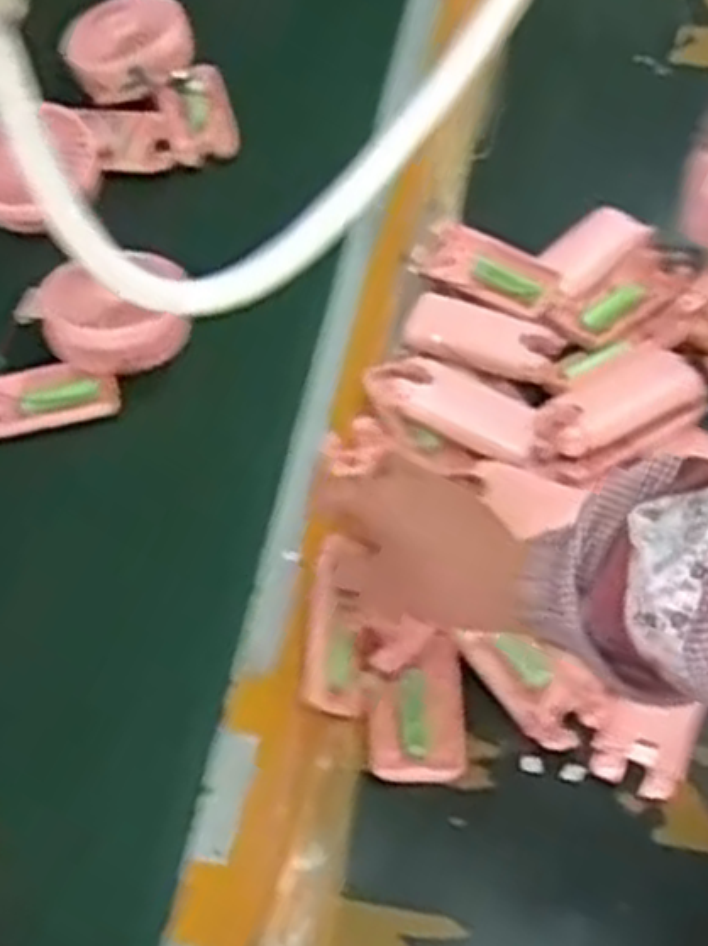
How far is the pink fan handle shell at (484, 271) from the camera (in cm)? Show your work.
Opposite edges: (420, 244), (554, 301)
Real size ~ 9.6 cm
Apparent size = sqrt((554 - 420)**2 + (301 - 244)**2) = 146 px
Focal length ~ 1230 px
Distance = focal length * real size / apparent size = 1230 * 9.6 / 146 = 80.9 cm
